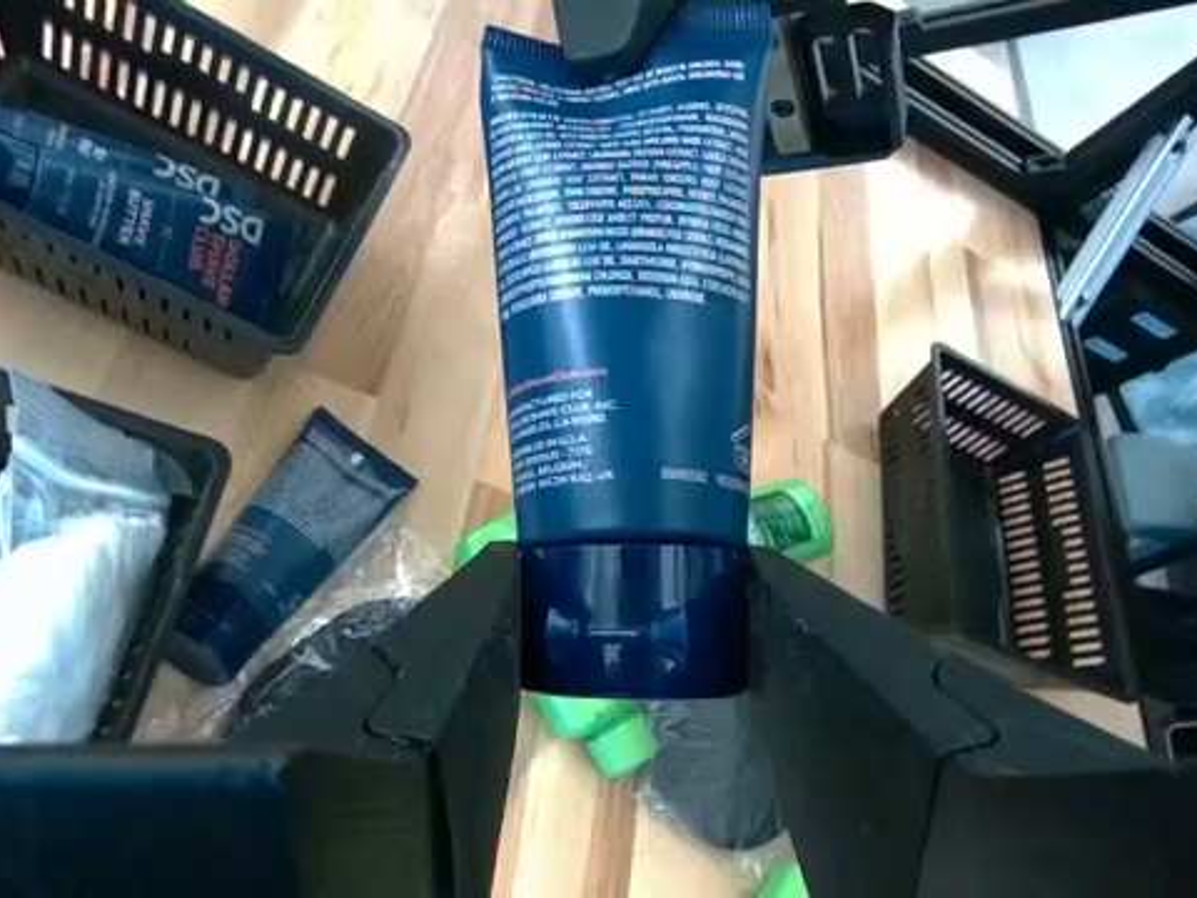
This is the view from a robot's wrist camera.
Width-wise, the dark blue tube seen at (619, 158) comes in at 3 centimetres.
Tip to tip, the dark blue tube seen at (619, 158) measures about 8 centimetres.
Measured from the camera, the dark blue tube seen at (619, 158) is 11 centimetres away.
